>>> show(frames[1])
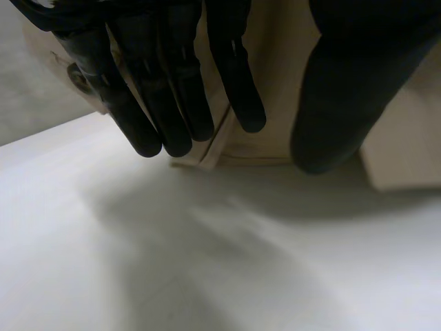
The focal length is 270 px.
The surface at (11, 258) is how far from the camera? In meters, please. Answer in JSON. {"answer_m": 0.244}
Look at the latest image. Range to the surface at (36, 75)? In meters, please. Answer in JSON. {"answer_m": 0.532}
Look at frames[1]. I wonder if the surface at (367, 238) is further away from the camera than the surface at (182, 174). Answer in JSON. {"answer": false}
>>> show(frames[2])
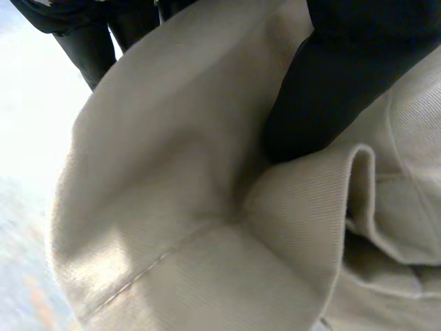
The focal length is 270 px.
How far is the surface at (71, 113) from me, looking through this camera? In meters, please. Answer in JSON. {"answer_m": 0.603}
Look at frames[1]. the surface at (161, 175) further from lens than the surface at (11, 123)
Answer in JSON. {"answer": false}
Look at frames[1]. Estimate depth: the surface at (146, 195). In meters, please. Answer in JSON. {"answer_m": 0.279}
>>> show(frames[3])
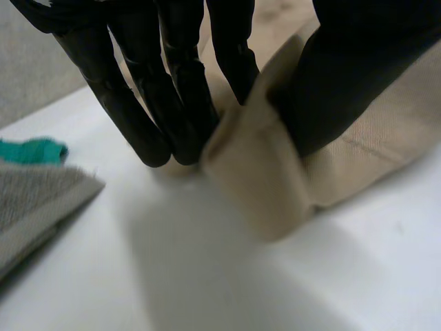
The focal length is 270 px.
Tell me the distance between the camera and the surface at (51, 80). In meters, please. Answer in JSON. {"answer_m": 0.531}
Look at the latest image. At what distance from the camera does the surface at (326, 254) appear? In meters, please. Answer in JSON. {"answer_m": 0.127}
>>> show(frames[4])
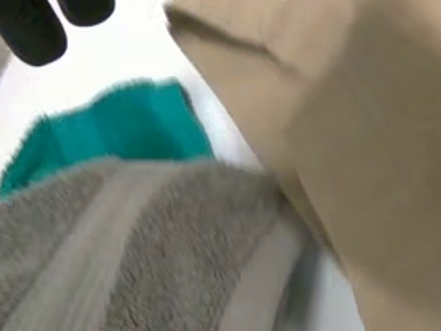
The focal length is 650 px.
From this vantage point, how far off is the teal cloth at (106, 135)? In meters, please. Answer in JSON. {"answer_m": 0.384}
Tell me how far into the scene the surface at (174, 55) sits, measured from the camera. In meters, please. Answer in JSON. {"answer_m": 0.396}
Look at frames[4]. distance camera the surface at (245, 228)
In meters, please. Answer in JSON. {"answer_m": 0.242}
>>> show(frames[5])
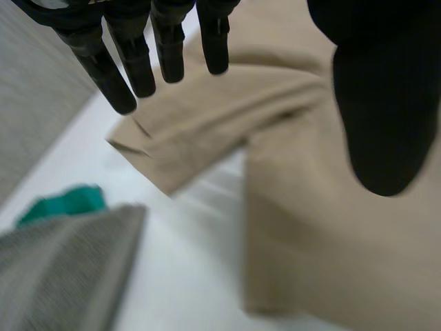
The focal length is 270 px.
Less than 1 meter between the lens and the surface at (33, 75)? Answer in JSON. {"answer": true}
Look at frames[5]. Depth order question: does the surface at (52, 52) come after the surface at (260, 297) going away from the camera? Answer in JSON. {"answer": true}
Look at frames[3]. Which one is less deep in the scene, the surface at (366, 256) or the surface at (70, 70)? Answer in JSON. {"answer": "surface at (366, 256)"}
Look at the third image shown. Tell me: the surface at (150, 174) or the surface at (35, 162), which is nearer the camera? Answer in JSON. {"answer": "surface at (150, 174)"}
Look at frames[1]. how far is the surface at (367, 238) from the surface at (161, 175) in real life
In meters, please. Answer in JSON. {"answer_m": 0.209}
